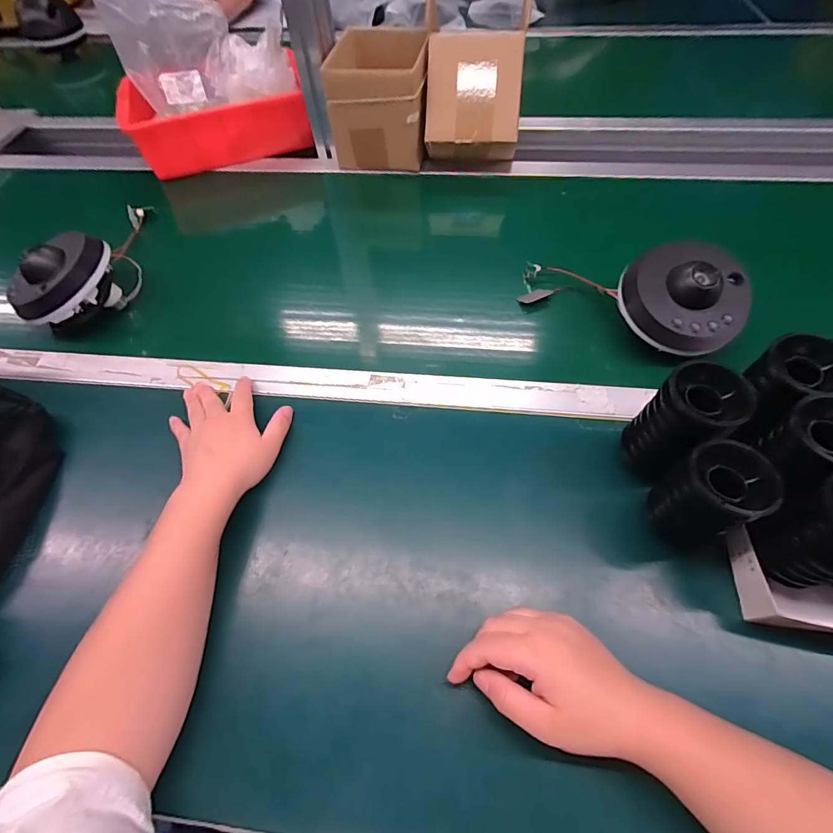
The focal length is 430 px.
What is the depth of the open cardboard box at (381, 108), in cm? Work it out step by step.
Opposite edges: (374, 28), (374, 170)
Actual size ~ 22.3 cm
Size in the image = 170 - 28 = 142 px
Depth = focal length * actual size / size in the image = 430 * 22.3 / 142 = 67.5 cm
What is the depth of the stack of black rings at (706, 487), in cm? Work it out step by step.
Opposite edges: (649, 524), (775, 468)
Actual size ~ 10.9 cm
Size in the image = sqrt((775 - 649)**2 + (524 - 468)**2) = 138 px
Depth = focal length * actual size / size in the image = 430 * 10.9 / 138 = 34.0 cm
